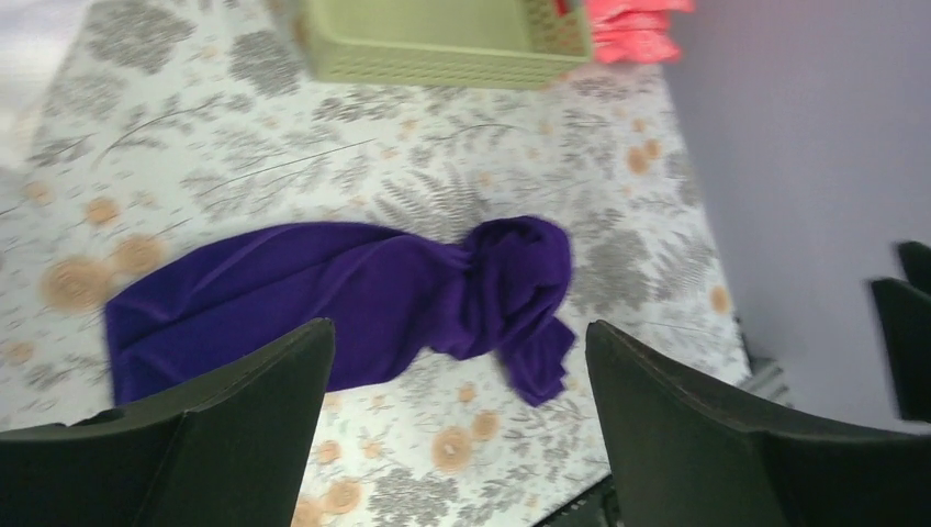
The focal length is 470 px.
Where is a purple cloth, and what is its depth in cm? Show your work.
Location: (412, 293)
Opposite edges: (104, 311), (554, 311)
Span in the image = 554 − 104 = 450 px
True span ≈ 37.8 cm
Depth = focal length × true span ÷ span in the image = 470 × 37.8 ÷ 450 = 39.5 cm
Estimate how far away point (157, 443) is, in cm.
6.4
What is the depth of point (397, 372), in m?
0.42
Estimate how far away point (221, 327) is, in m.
0.36
